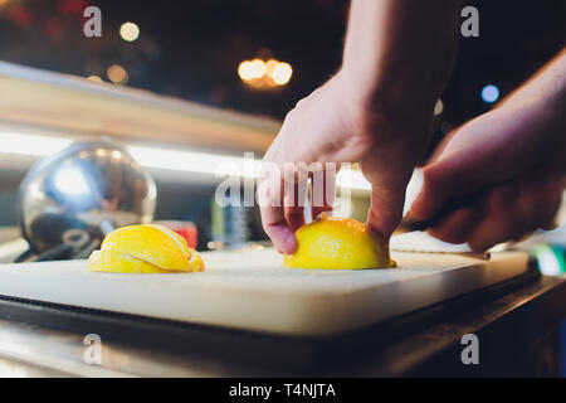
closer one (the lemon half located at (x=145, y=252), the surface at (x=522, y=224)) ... The lemon half located at (x=145, y=252).
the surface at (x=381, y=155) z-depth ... 47.0 cm.
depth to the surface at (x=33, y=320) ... 47.6 cm.
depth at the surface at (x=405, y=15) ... 41.9 cm.
